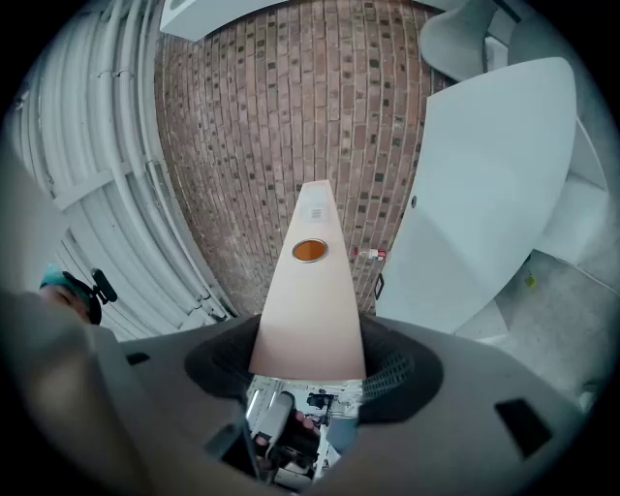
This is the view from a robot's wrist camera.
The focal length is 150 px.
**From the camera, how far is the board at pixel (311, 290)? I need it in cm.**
10.1 cm

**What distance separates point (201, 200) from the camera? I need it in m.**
1.003 m

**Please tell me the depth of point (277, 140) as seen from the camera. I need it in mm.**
657 mm

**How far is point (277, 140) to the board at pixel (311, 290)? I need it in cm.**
81.9 cm

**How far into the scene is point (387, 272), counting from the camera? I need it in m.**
0.864 m

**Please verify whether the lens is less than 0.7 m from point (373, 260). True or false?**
False

